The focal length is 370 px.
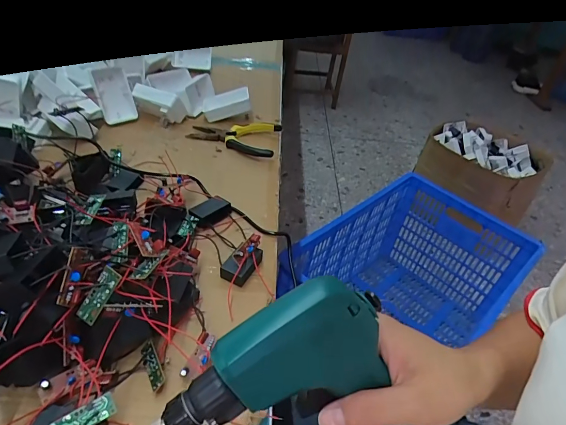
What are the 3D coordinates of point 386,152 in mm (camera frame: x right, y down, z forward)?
(614, -354, 2195)

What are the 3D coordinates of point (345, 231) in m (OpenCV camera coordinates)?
(0.191, 0.059, 1.134)

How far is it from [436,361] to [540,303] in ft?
0.646

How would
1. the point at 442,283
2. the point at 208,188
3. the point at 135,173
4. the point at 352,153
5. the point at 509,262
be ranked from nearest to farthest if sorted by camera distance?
the point at 135,173 < the point at 208,188 < the point at 509,262 < the point at 442,283 < the point at 352,153

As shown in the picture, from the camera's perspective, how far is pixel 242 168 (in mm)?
607

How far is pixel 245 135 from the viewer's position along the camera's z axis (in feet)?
2.155

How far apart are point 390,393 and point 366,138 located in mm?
2170

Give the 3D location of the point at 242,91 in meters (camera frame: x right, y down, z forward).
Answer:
(-0.072, -0.216, 0.662)

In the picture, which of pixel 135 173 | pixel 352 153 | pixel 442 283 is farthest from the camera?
pixel 352 153

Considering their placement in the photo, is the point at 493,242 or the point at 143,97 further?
the point at 493,242

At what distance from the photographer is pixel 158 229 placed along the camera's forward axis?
440mm

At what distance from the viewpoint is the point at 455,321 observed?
1.299m

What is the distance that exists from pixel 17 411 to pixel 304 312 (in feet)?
0.892

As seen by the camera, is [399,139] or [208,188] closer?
[208,188]

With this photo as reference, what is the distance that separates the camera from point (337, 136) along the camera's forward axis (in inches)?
87.12

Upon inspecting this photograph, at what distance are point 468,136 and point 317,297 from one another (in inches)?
67.15

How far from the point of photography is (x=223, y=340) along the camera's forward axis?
200 mm

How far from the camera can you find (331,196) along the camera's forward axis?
1760 millimetres

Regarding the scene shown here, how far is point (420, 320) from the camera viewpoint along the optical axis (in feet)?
4.259

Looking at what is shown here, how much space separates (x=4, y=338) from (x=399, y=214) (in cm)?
126.1

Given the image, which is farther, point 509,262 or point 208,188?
point 509,262

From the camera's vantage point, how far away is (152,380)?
31.9 cm

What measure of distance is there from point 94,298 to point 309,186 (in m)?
1.559
